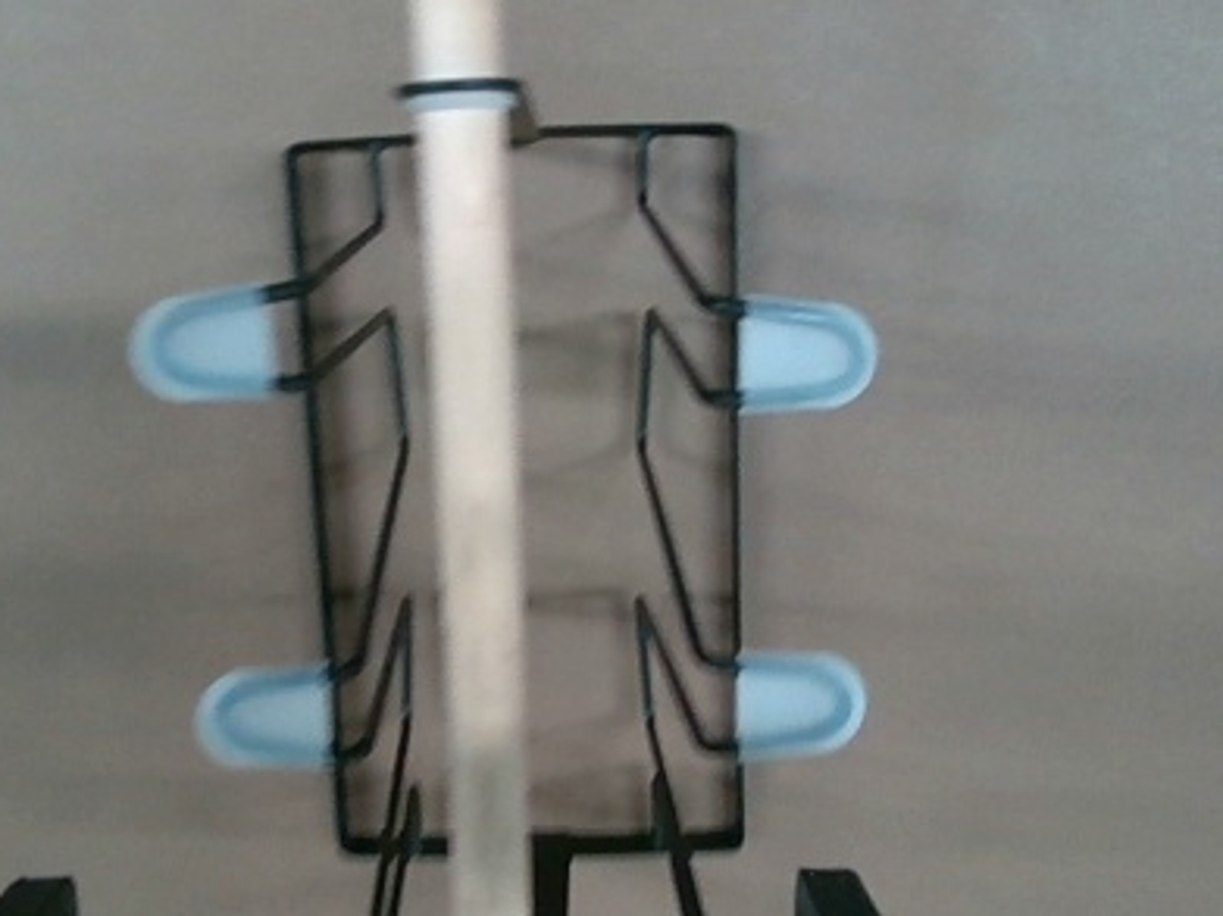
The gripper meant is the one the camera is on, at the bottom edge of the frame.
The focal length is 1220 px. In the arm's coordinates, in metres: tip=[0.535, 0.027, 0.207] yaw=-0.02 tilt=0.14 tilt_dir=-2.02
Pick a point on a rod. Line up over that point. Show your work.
Rod: pixel (467, 489)
Going straight down, the gripper lands at: (474, 743)
Gap right in the picture ≈ 0.000 m
Gap up in the picture ≈ 0.045 m
Picture right, in the arm's axes = (cos(yaw), sin(yaw)) = (cos(-0.02), sin(-0.02)) = (1.000, -0.020)
Picture up, in the arm's axes = (-sin(yaw), cos(yaw)) = (0.020, 1.000)
Move = gap right · picture right + gap up · picture up = 0.000 · (1.000, -0.020) + 0.045 · (0.020, 1.000) = (0.001, 0.045) m
Goal = tip + move = (0.535, 0.027) + (0.001, 0.045) = (0.536, 0.072) m
Distance to move = √(0.001² + 0.045²) = 0.045 m
Lined up before moving (within 0.02 m)? 0.045 ≥ 0.02, so no
